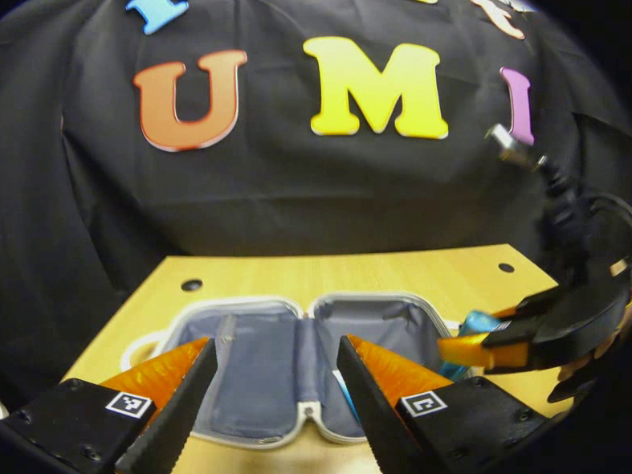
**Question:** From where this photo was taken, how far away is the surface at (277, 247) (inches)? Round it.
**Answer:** approx. 27 inches

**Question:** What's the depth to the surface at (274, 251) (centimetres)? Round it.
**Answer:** approx. 70 centimetres

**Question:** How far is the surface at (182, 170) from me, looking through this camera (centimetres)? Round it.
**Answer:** approx. 59 centimetres

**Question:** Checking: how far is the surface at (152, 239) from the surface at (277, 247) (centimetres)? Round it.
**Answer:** approx. 40 centimetres

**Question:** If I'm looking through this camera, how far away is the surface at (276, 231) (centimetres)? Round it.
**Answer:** approx. 68 centimetres

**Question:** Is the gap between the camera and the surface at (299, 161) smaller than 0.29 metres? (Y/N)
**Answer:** N

